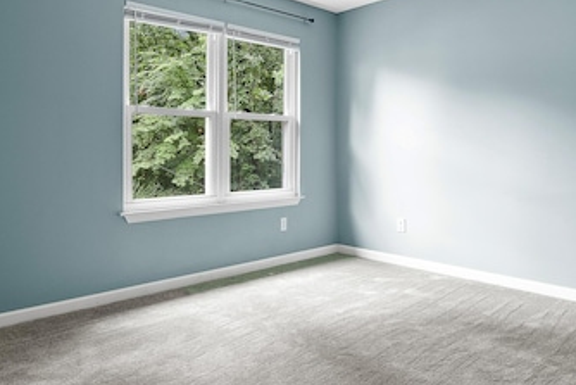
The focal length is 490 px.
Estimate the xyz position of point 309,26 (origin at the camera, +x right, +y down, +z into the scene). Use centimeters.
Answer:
(21, -172, 496)

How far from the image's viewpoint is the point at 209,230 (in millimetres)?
4165

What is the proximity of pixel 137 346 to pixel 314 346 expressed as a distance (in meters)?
1.01

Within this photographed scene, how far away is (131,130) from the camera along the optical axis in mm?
3622

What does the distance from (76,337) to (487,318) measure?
2641 mm

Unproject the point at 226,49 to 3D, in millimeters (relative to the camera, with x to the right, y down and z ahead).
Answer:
(-549, -1270, 4201)

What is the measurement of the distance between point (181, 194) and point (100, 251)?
84cm

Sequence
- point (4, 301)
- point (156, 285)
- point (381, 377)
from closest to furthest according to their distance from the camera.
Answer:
point (381, 377)
point (4, 301)
point (156, 285)

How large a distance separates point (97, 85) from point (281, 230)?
2236 millimetres

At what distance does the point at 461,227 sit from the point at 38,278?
3.43 metres

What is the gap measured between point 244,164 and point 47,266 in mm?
1919

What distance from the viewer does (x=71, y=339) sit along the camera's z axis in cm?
287

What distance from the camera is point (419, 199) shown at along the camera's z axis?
471 cm

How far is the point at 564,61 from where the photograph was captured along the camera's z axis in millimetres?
3757

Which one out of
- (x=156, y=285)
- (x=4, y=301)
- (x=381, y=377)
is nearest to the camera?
(x=381, y=377)

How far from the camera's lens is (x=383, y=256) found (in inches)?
197

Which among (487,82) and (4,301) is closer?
(4,301)

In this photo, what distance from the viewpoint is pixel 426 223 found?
4.68 metres

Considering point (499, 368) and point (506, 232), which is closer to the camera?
point (499, 368)

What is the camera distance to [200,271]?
13.5 ft

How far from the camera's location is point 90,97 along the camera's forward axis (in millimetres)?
3340

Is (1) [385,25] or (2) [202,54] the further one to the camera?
(1) [385,25]

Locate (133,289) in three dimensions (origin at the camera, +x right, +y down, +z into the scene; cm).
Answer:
(-117, 72, 367)
